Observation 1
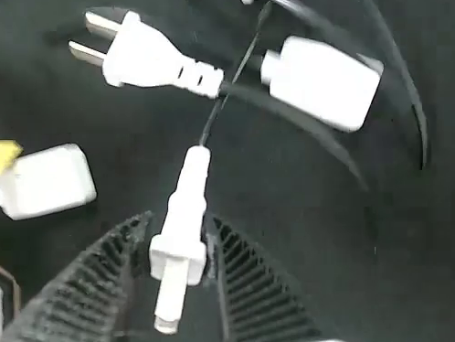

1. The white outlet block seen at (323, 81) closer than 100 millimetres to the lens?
no
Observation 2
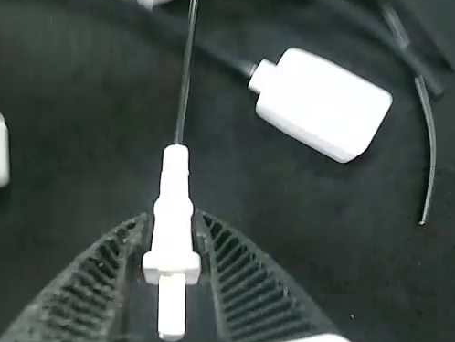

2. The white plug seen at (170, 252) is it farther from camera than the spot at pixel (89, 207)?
no
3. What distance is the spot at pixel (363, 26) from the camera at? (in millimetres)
201
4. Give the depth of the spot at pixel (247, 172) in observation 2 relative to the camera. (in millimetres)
188
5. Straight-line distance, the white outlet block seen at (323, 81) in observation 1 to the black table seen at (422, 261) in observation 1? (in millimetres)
115
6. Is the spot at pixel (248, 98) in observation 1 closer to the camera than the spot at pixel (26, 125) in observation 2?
no
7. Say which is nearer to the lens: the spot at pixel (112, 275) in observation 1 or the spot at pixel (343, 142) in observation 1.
spot at pixel (112, 275) in observation 1
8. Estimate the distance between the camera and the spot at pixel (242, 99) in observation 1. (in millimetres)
231
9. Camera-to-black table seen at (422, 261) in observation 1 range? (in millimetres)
237
